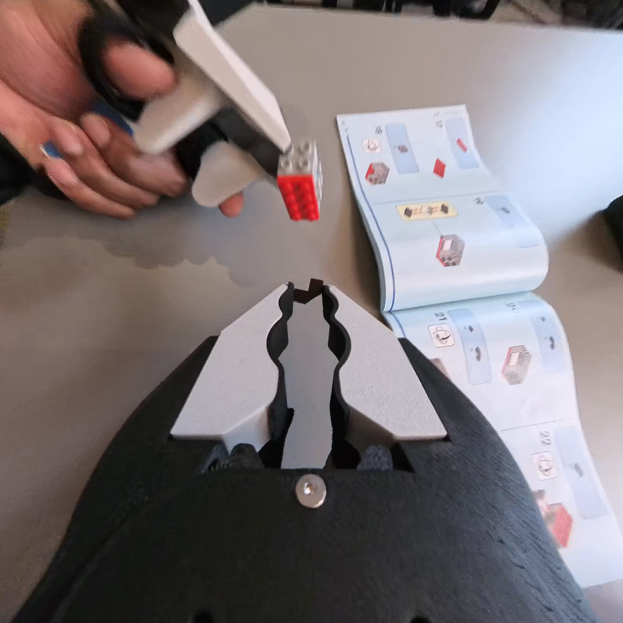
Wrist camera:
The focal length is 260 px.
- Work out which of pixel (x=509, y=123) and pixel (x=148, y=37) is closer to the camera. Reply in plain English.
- Pixel (x=148, y=37), I think.
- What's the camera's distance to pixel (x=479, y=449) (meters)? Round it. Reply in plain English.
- It's 0.06 m away.
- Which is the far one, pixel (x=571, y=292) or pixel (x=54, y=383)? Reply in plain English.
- Pixel (x=571, y=292) is the farther one.
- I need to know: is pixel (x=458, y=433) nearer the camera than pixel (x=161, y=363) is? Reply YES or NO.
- YES
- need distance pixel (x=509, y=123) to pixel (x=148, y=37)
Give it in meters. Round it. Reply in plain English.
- approx 0.31 m
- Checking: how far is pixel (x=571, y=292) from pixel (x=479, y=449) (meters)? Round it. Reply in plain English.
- ~0.24 m
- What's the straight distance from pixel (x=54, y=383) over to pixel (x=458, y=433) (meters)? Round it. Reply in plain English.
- Looks like 0.24 m.
